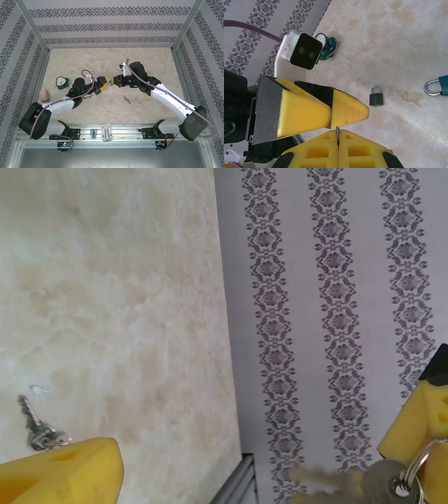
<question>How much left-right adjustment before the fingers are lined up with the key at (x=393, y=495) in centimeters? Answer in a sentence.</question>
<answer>In the left-right direction, the key at (x=393, y=495) is displaced from the claw by 3.5 cm right.</answer>
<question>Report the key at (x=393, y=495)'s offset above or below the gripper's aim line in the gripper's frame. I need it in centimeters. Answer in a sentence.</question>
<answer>On the wrist cam picture, the key at (x=393, y=495) is away from where the fingers aim, vertically, by 1.8 cm down.</answer>
